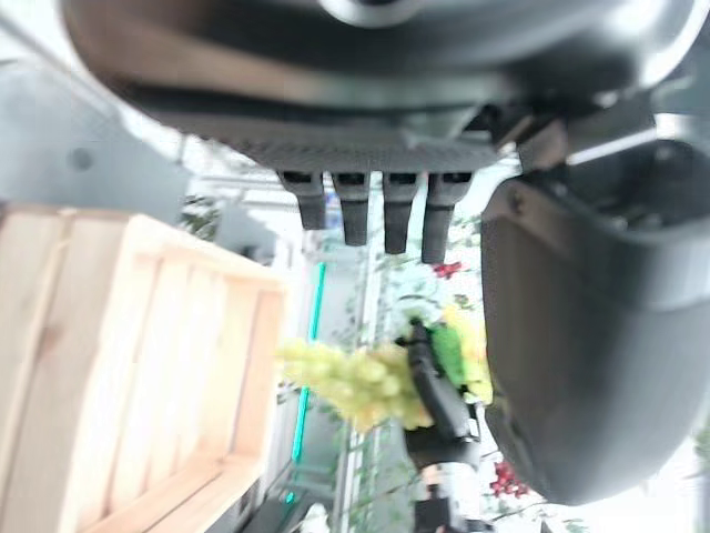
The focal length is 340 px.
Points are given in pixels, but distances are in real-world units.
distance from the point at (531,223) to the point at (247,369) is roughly 653 millimetres
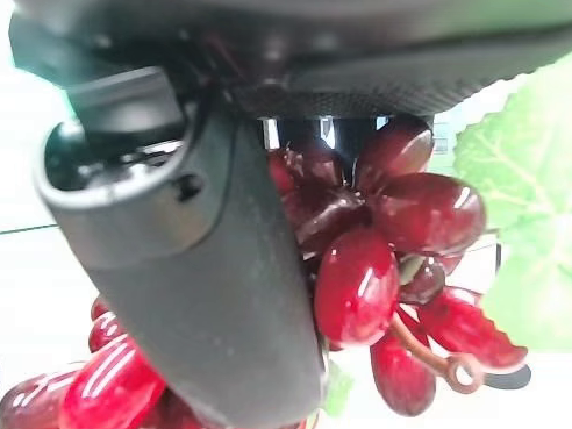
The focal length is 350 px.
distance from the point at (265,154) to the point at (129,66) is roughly 27 millimetres
